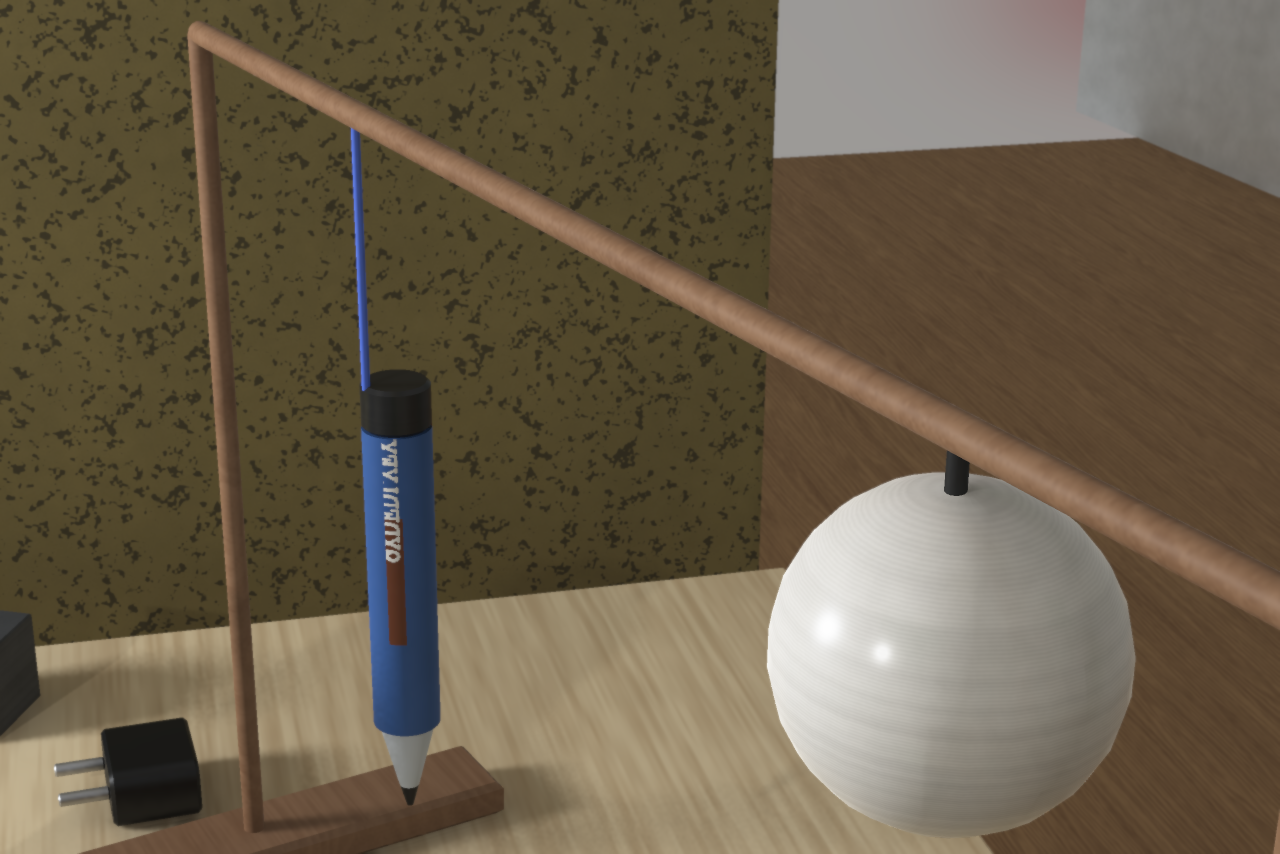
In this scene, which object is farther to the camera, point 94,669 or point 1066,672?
point 94,669

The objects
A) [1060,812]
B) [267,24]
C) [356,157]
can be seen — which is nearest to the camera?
[356,157]

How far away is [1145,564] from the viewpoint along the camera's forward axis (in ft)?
9.96

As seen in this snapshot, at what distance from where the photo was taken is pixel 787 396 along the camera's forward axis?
11.969 feet

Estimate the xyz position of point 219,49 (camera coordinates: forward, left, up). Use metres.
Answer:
(0.539, 0.109, 0.098)

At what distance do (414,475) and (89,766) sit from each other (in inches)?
9.59

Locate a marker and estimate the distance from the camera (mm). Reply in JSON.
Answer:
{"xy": [401, 566], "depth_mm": 514}

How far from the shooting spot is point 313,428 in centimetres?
85.6

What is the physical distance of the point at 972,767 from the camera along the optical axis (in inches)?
11.47

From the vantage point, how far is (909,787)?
0.30m

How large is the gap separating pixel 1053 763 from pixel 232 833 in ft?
1.34

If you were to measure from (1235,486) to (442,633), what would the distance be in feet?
8.86

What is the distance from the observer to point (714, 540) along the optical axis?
36.33 inches

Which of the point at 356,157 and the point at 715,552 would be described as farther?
the point at 715,552

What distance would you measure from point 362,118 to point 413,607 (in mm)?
126

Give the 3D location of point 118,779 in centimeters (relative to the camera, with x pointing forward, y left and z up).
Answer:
(66.6, 16.7, -11.3)

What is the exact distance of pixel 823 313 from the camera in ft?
13.34

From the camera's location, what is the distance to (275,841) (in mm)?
647
